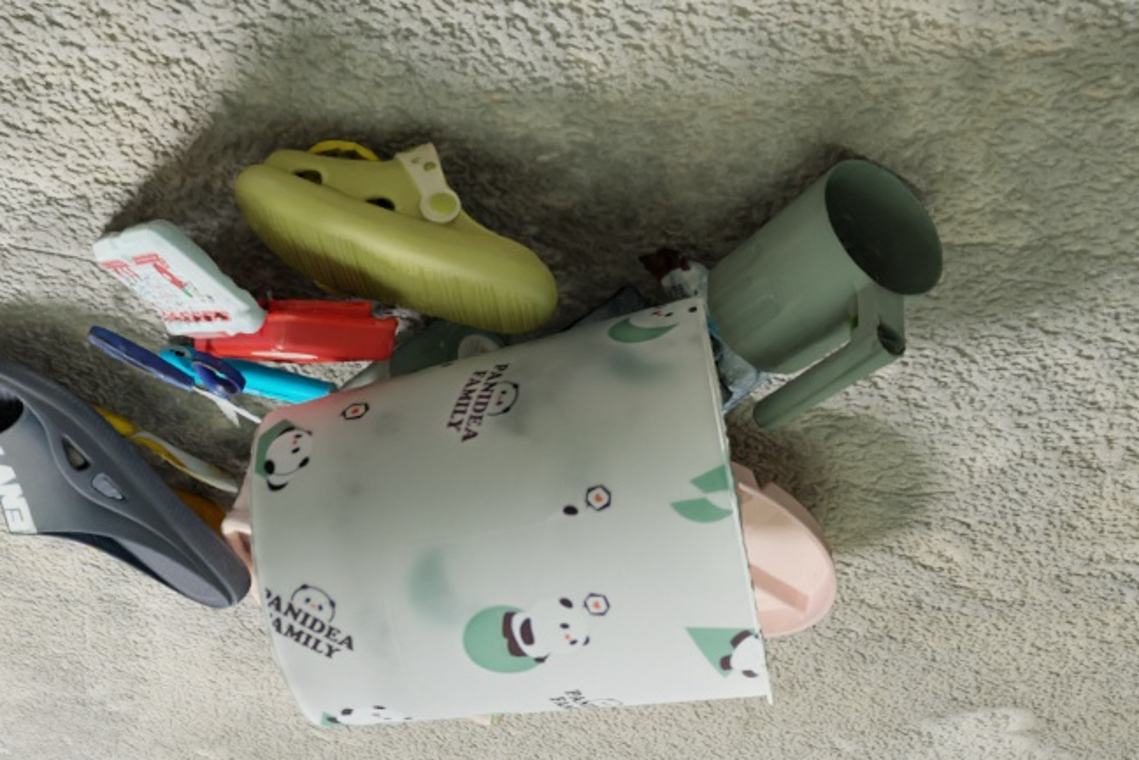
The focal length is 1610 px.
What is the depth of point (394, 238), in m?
0.853
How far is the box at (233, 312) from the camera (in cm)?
93.4
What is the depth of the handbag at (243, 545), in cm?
115.7
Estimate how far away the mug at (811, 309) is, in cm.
87.2
